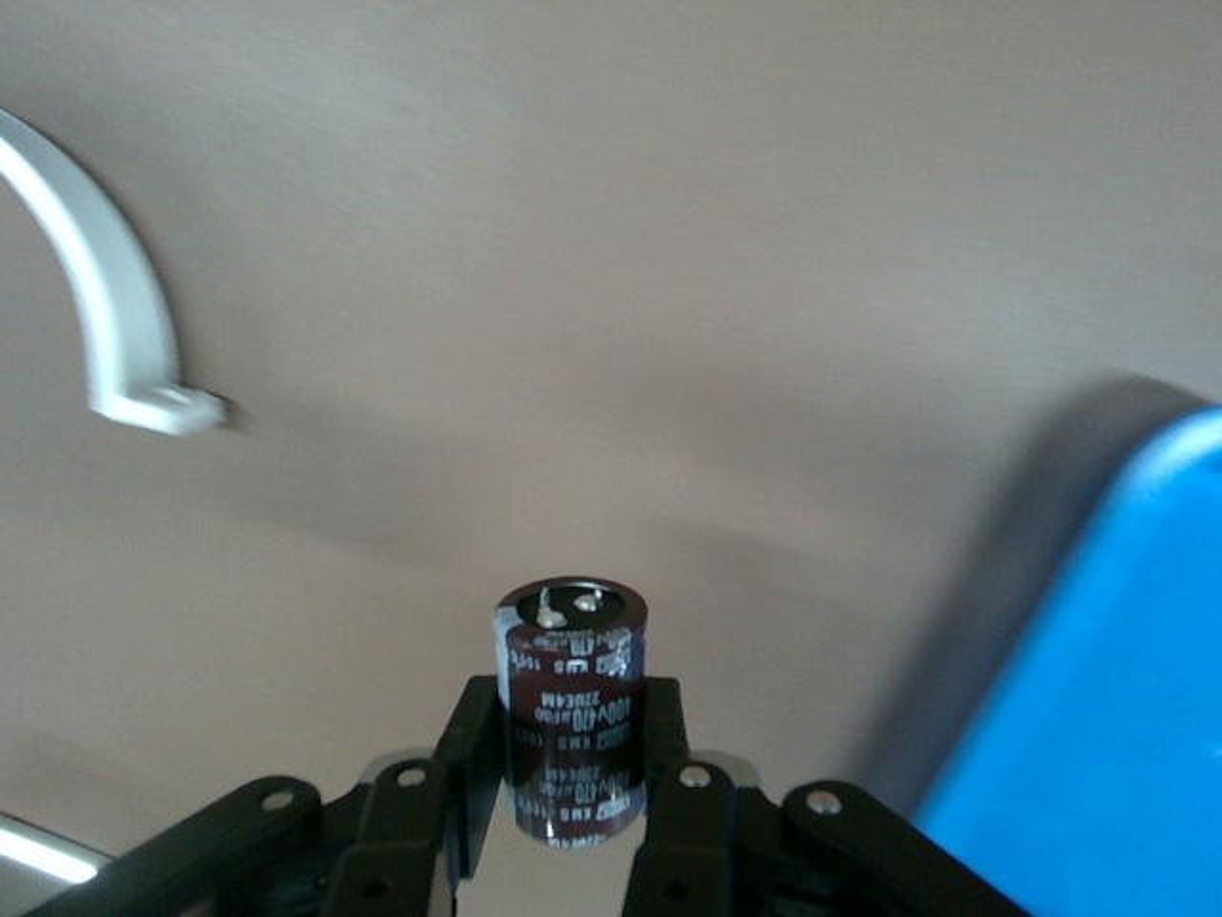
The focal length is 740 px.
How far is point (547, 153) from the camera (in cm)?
22.8
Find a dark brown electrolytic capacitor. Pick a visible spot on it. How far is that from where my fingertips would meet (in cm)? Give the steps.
Where the fingertips would meet: pixel (570, 746), depth ≈ 16.4 cm
Dark brown electrolytic capacitor: pixel (569, 698), depth ≈ 13.5 cm
Forward = object depth - fingertip depth = 13.5 - 16.4 = -2.9 cm
Right of the fingertips ≈ 0.2 cm
Down from the fingertips ≈ -2.0 cm
Total distance = sqrt(forward^2 + right^2 + down^2) = sqrt((-2.9)^2 + 0.2^2 + (-2.0)^2) = 3.5 cm
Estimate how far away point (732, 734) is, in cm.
28.6
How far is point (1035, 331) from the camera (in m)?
0.243
